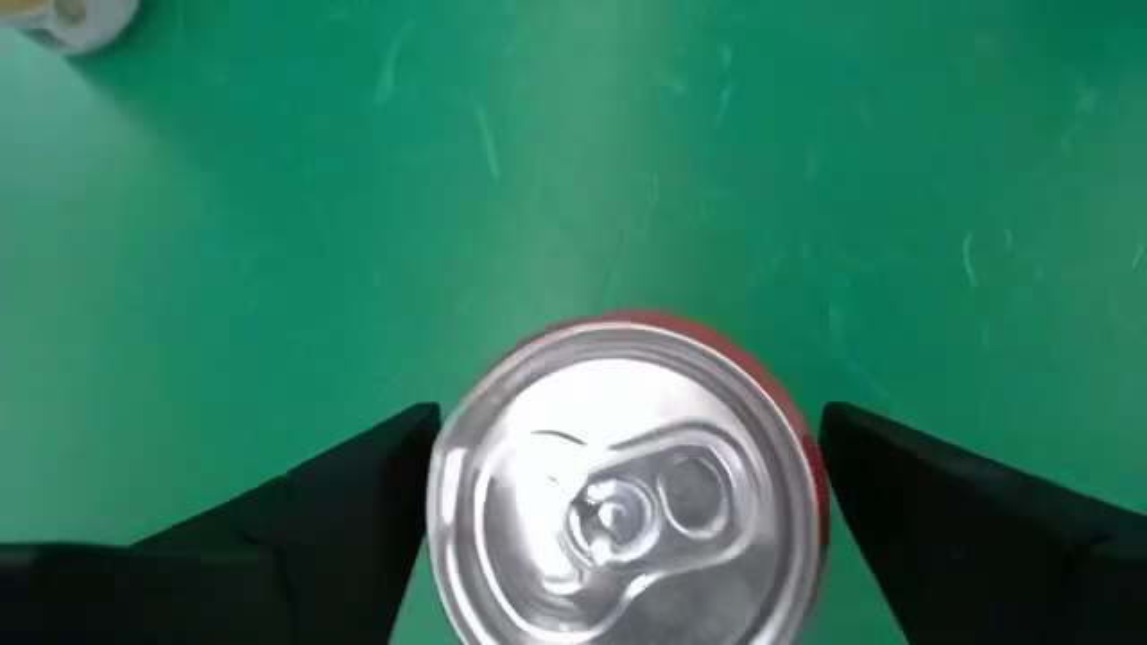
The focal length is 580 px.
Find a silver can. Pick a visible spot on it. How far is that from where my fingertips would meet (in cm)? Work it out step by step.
Where the fingertips would meet: at (633, 428), depth ≈ 11.0 cm
Silver can: at (628, 502), depth ≈ 8.7 cm
Forward = object depth − fingertip depth = 8.7 − 11.0 = -2.3 cm
Right of the fingertips ≈ -0.3 cm
Down from the fingertips ≈ 0.7 cm
Straight-line distance = √(forward² + right² + down²) = √((-2.3)² + (-0.3)² + 0.7²) = 2.4 cm
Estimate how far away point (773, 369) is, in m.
0.20
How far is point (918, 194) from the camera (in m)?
0.21
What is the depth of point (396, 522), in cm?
8.5
